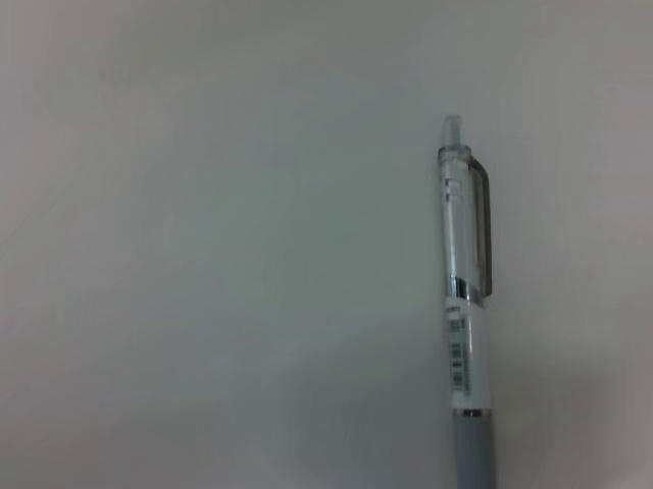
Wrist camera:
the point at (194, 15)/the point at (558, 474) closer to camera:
the point at (558, 474)
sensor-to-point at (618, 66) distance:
20 centimeters
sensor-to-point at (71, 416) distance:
20 centimeters
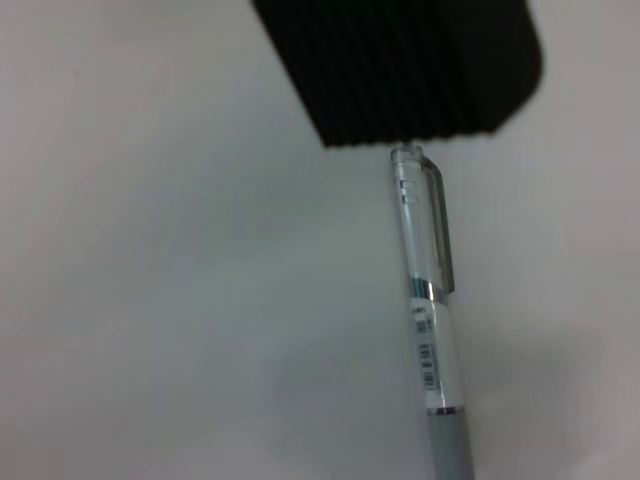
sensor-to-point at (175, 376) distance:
20 centimeters
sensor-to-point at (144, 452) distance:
19 centimeters
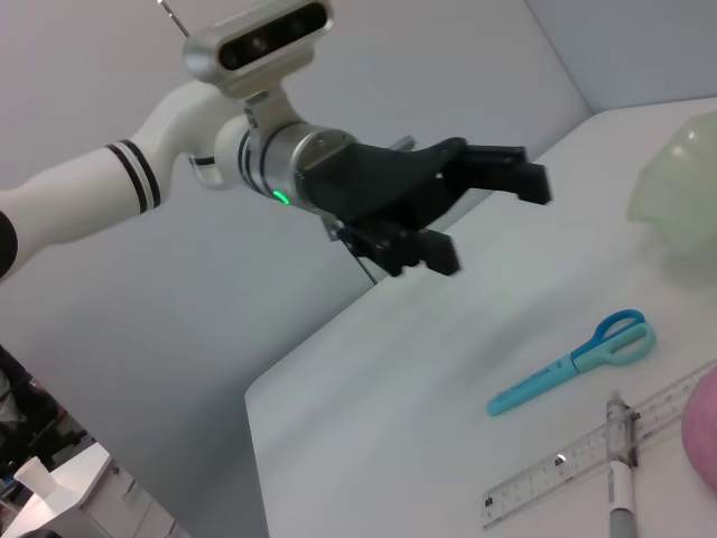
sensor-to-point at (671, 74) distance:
74 centimeters
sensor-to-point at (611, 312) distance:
49 centimeters
